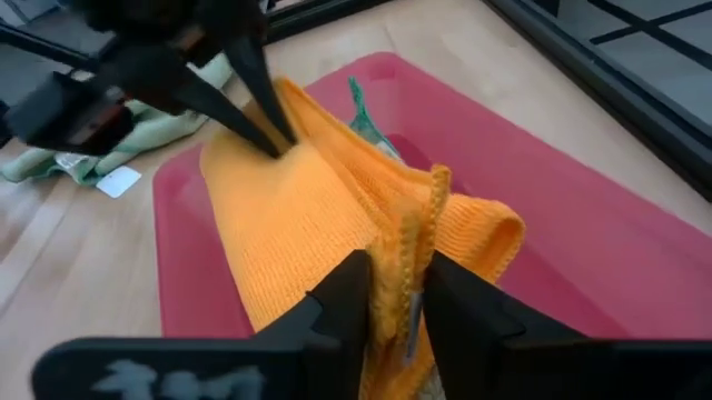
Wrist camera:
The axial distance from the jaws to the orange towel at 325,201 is 1.5 inches.
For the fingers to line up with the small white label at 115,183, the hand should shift 10.7 inches to the left.
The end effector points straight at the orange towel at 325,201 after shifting 0.9 inches to the left and 0.2 inches up.
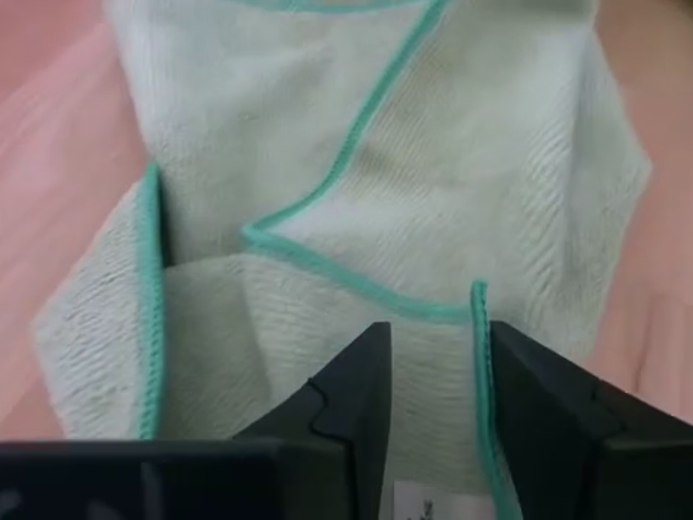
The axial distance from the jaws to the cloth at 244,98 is 3.2 inches.
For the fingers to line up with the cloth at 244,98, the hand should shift 2.6 inches to the left.
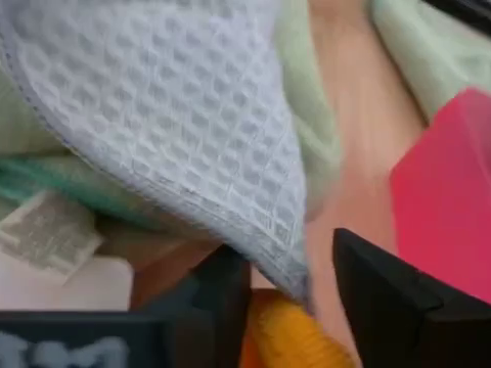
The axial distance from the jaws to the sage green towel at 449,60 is 8.8 inches.
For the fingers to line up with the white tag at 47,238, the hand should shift 2.9 inches to the left.
